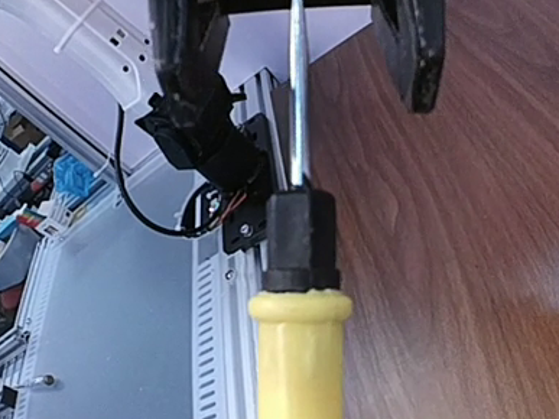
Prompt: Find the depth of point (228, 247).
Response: Roughly 0.483 meters from the viewpoint.

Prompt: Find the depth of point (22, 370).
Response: Roughly 0.649 meters from the viewpoint.

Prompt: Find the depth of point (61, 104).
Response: Roughly 0.680 meters from the viewpoint.

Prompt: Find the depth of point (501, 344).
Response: Roughly 0.271 meters from the viewpoint.

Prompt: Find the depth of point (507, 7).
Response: Roughly 0.439 meters from the viewpoint.

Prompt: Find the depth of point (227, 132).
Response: Roughly 0.490 meters from the viewpoint.

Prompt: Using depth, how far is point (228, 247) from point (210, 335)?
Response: About 0.092 meters, straight-line.

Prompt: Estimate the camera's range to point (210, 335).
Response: Roughly 0.437 meters.

